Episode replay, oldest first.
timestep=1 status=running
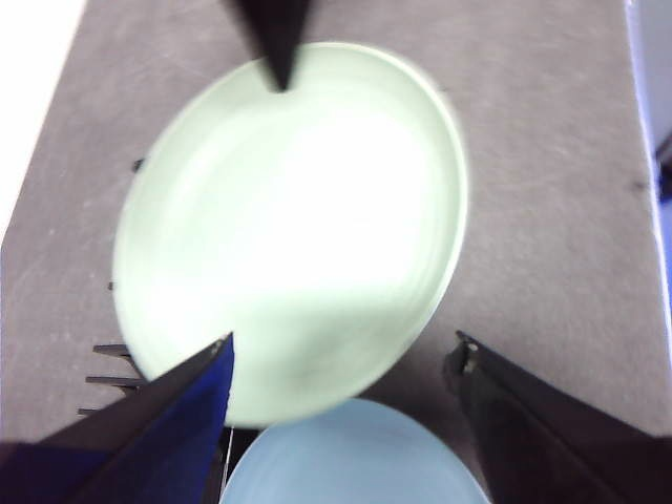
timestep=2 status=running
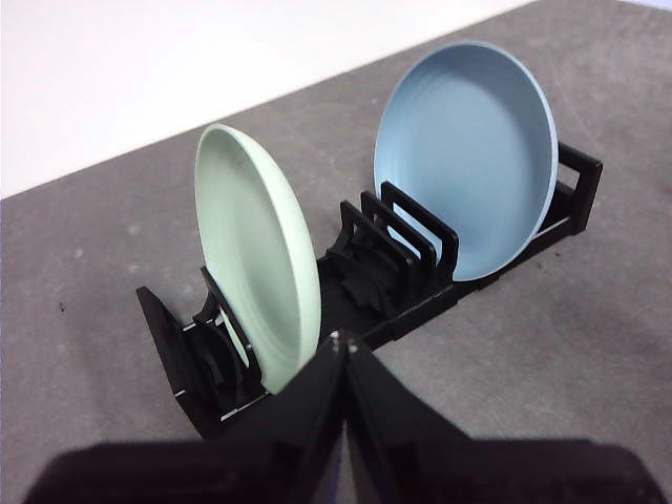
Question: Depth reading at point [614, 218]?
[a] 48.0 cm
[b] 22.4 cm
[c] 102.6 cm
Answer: a

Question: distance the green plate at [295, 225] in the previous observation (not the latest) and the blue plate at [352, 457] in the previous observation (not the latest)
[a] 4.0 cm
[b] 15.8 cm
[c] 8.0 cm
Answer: b

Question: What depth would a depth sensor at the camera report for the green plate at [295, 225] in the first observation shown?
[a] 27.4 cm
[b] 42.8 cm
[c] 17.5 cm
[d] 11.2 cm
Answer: a

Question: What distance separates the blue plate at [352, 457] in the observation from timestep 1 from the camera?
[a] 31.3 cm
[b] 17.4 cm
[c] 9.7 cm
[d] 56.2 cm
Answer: a

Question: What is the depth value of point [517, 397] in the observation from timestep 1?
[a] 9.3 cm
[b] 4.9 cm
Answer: a

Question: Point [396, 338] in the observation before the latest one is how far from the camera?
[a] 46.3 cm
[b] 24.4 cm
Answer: b

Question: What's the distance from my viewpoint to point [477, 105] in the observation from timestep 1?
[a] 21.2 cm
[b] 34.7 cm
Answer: b

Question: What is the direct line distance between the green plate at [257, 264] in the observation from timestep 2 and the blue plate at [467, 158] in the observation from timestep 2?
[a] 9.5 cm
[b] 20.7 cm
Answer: b

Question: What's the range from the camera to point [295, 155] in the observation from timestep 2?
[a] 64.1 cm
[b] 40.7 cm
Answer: a

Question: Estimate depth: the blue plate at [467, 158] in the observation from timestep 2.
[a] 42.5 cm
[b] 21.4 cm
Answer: a

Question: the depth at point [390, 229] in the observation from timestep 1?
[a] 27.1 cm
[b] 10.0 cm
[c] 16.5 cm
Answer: a

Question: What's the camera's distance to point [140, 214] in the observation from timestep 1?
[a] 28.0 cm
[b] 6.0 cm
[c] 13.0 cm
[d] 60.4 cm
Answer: a

